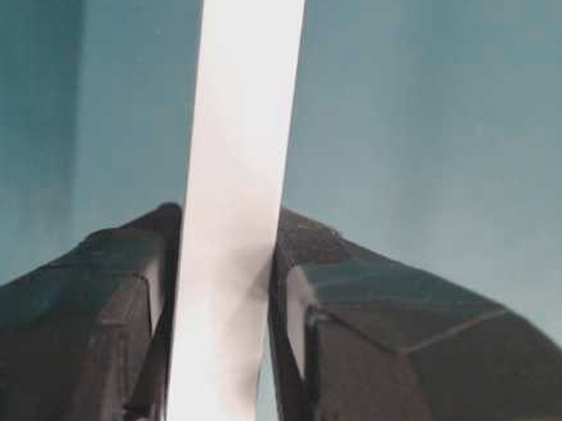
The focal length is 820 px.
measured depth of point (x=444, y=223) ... 332 millimetres
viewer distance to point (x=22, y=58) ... 298 millimetres
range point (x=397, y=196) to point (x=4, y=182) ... 154 millimetres
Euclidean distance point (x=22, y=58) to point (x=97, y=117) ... 35 millimetres
